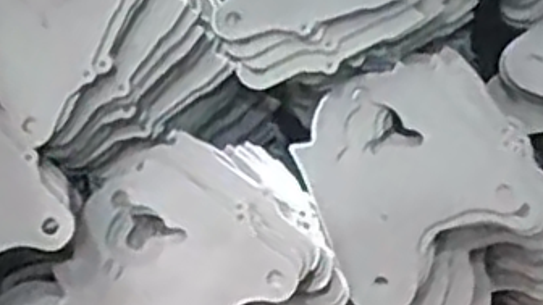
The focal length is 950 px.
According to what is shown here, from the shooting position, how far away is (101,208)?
62.4cm

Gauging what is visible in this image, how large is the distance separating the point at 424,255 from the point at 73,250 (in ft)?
0.742

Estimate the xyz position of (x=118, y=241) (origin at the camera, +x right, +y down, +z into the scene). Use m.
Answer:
(-0.098, 0.057, 0.612)

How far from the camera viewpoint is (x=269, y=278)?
0.574 m

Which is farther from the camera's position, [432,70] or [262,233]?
[432,70]

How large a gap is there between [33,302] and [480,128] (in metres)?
0.314

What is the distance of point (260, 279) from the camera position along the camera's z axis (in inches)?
22.95

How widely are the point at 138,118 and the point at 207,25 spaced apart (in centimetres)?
7.7

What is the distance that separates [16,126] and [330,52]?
8.03 inches

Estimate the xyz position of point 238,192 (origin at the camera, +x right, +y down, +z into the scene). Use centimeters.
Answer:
(-2.1, 2.6, 60.3)

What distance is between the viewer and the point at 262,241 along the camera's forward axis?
0.579 m

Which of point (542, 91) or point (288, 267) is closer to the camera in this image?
point (288, 267)

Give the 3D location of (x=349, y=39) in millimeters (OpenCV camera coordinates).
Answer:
(51, -74, 628)

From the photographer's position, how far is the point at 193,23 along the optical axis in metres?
0.631

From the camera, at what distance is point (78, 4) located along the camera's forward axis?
63.1 cm

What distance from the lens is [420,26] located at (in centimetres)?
63.7

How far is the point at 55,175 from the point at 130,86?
74mm

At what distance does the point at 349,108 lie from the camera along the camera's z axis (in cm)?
64.7

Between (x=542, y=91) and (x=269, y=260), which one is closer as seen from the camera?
(x=269, y=260)

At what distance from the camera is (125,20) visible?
62.4 centimetres

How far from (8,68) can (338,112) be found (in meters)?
0.215
